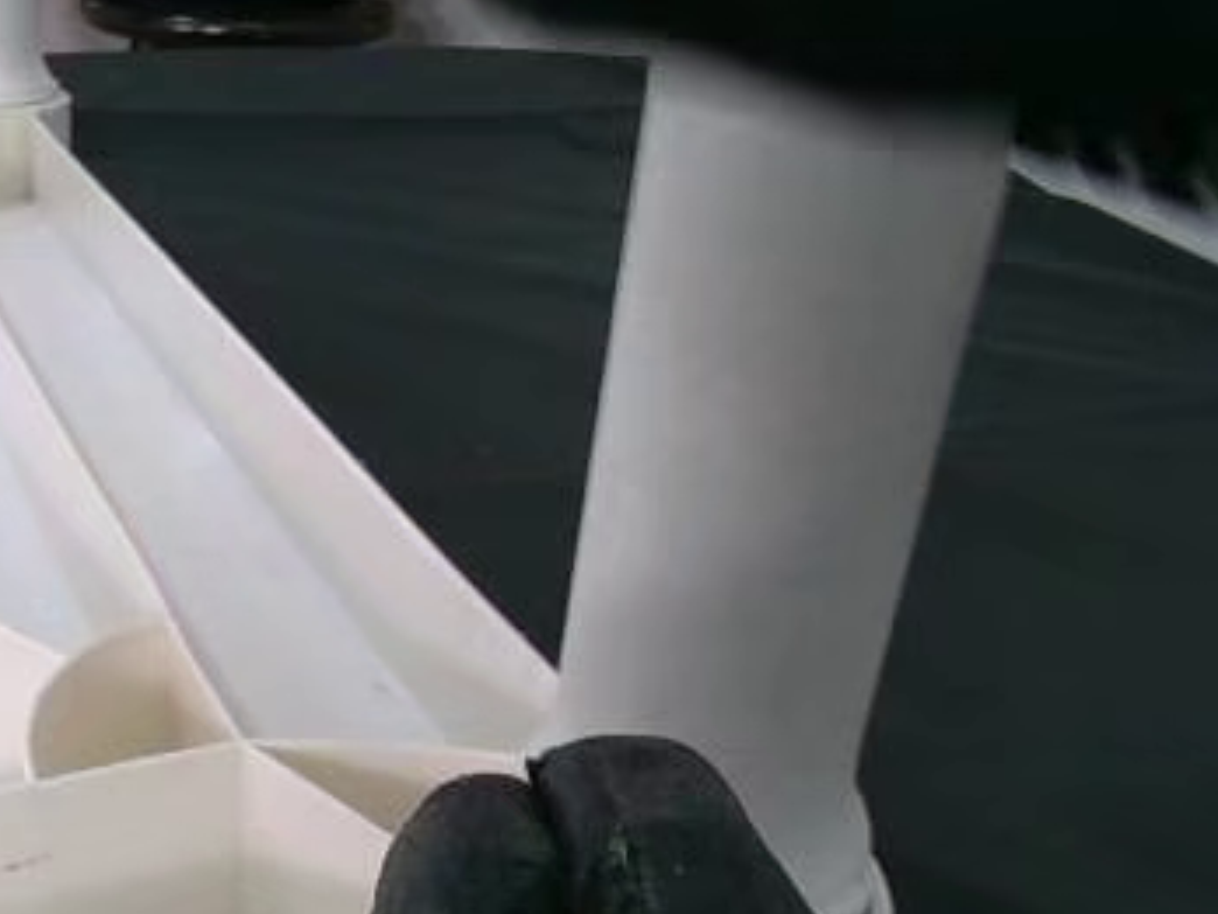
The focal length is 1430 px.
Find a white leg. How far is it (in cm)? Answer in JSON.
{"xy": [806, 250], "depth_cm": 14.3}
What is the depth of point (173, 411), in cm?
33.5
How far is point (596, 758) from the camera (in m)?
0.09
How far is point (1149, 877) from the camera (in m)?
0.24
